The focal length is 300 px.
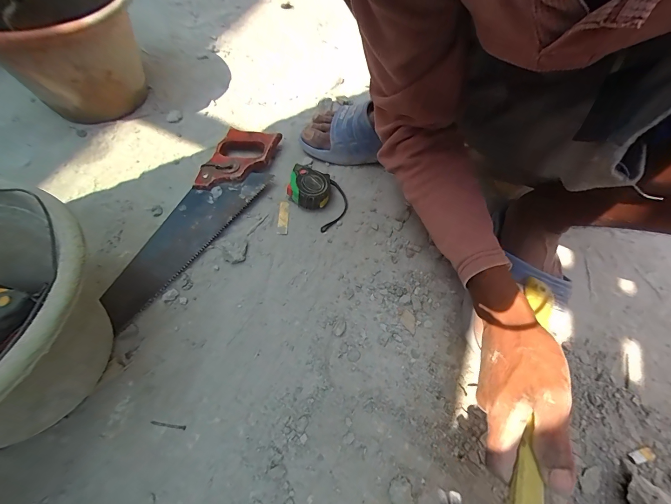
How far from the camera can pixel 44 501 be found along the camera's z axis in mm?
291

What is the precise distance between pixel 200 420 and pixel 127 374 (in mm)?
100

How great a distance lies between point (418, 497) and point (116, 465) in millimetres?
310

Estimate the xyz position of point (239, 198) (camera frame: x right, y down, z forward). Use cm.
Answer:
(-14.5, -8.1, 45.7)

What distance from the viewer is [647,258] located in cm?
46.9

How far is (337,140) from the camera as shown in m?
0.494

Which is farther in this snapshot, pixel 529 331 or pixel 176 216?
pixel 176 216

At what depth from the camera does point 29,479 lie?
0.975 feet

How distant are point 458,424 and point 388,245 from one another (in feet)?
0.793

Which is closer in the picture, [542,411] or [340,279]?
[542,411]

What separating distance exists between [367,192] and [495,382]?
1.080 feet

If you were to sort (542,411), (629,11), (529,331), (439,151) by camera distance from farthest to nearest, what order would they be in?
(439,151) > (529,331) > (542,411) > (629,11)

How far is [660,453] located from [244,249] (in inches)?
21.76

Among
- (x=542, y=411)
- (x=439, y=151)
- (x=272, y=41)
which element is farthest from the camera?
(x=272, y=41)

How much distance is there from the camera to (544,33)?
0.162 m

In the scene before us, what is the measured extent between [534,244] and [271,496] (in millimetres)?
414

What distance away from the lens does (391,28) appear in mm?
245

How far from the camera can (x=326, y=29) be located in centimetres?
70.4

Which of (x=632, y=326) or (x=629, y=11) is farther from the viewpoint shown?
(x=632, y=326)

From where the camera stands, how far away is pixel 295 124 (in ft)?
1.799

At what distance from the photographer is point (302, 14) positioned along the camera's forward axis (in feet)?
2.361

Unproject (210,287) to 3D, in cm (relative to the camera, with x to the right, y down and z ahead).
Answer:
(-16.7, 4.8, 40.4)

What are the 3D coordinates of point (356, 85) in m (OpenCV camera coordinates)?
(0.042, -0.337, 0.613)
